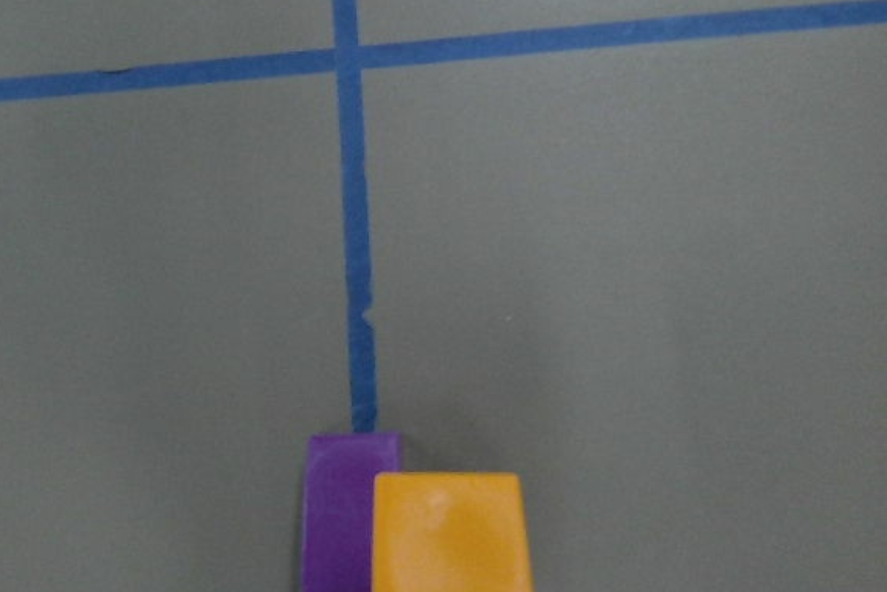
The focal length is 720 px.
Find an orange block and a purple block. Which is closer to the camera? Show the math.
Orange block: at (453, 591), depth: about 14.7 cm
Purple block: at (346, 461), depth: about 22.8 cm
Depths: 14.7 < 22.8
Answer: orange block
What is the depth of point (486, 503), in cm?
15.7
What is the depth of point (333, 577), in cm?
21.5
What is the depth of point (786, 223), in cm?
26.0
